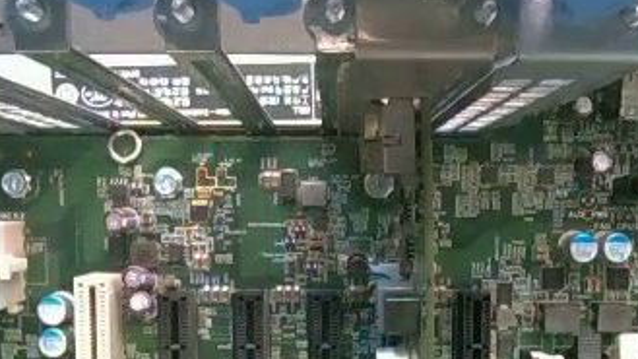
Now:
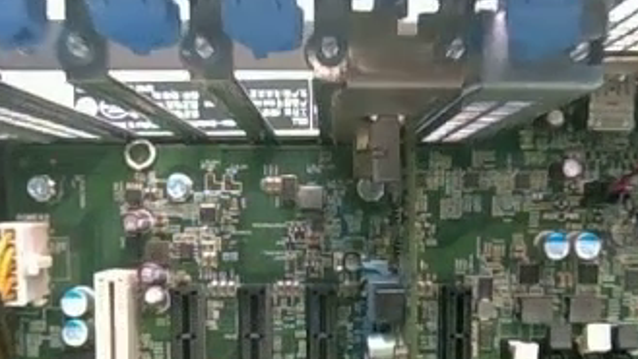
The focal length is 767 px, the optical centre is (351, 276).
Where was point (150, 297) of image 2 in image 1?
[135, 304]
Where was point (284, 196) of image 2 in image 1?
[283, 193]
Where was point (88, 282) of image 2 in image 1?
[67, 287]
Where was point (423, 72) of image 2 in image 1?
[447, 41]
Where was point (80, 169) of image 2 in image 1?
[59, 163]
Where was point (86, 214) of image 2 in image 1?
[65, 212]
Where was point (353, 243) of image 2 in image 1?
[360, 244]
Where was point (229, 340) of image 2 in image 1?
[223, 351]
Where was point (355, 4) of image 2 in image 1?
out of view
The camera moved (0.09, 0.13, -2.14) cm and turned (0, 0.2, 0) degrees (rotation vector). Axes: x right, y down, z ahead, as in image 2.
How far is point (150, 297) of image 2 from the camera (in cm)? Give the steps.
In image 1: (135, 304)
Lens distortion: small
Corrected for the turn = (135, 304) rotated by (0, -0.2, 0) degrees = (132, 304)
Shift in x = 132 − 150 = -18 px
Pixels from centre = 132 − 351 = -219 px
Depth = (focal length × move right − pixels from centre × move ahead) / shift = (767 × 0.09 − (-219) × (-2.14)) / (-18) = (69.03 − 468.66) / (-18) = -399.63 / (-18) = 22.2 cm
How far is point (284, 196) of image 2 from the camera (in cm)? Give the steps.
In image 1: (283, 193)
Lens distortion: small
Corrected for the turn = (283, 193) rotated by (0, -0.2, 0) degrees = (280, 193)
Shift in x = 280 − 284 = -4 px, too small to triangulate
Depth by eye ≈ 23.3 cm
